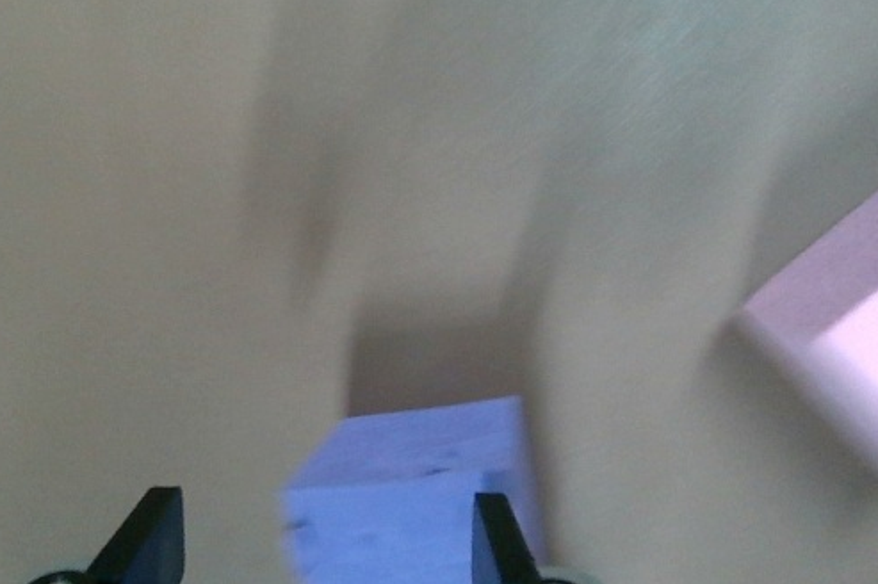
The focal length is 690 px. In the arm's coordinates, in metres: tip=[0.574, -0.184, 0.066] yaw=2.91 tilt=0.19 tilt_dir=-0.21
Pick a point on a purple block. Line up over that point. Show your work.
Purple block: at (378, 504)
Going straight down, the gripper lands at: (339, 521)
Gap right in the image ~ 0.010 m
Gap up in the image ~ 0.005 m
Image right, in the arm's axes = (cos(yaw), sin(yaw)) = (cos(2.91), sin(2.91)) = (-0.973, 0.230)
Image up, in the arm's axes = (-sin(yaw), cos(yaw)) = (-0.230, -0.973)
Move = gap right * image right + gap up * image up = 0.010 * (-0.973, 0.230) + 0.005 * (-0.230, -0.973) = (-0.011, -0.003) m
Goal = tip + move = (0.574, -0.184) + (-0.011, -0.003) = (0.563, -0.187) m
Length of the move = sqrt((-0.011)**2 + (-0.003)**2) = 0.011 m
Lined up to begin with (within 0.02 m)? 0.011 < 0.02, so yes
